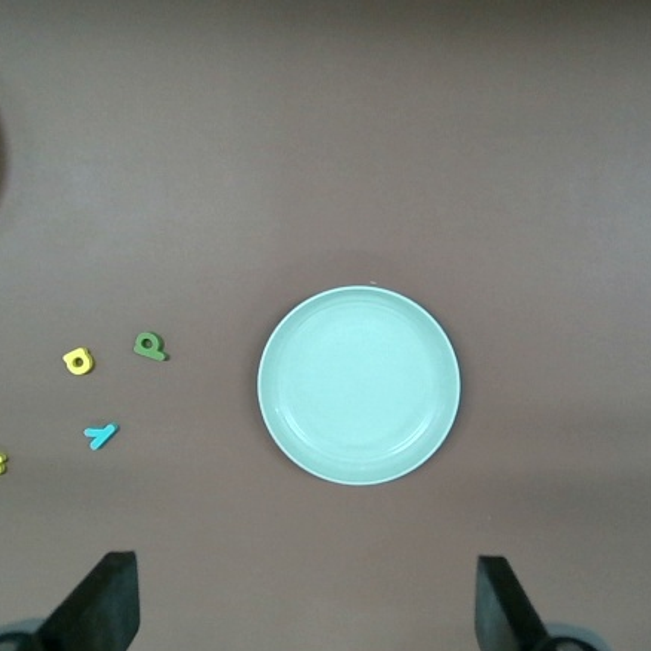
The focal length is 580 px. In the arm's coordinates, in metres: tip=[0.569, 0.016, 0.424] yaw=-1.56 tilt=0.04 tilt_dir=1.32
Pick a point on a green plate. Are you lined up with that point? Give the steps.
Green plate: pixel (357, 378)
Going straight down, the gripper lands at: (350, 373)
Gap right in the image ≈ 0.007 m
Gap up in the image ≈ -0.005 m
Image right, in the arm's axes = (cos(yaw), sin(yaw)) = (cos(-1.56), sin(-1.56)) = (0.011, -1.000)
Image up, in the arm's axes = (-sin(yaw), cos(yaw)) = (1.000, 0.011)
Move = gap right × image right + gap up × image up = 0.007 × (0.011, -1.000) + (-0.005) × (1.000, 0.011) = (-0.005, -0.007) m
Goal = tip + move = (0.569, 0.016) + (-0.005, -0.007) = (0.564, 0.009) m
Length of the move = √((-0.005)² + (-0.007)²) = 0.009 m
Lined up (within 0.02 m)? 0.009 < 0.02, so yes
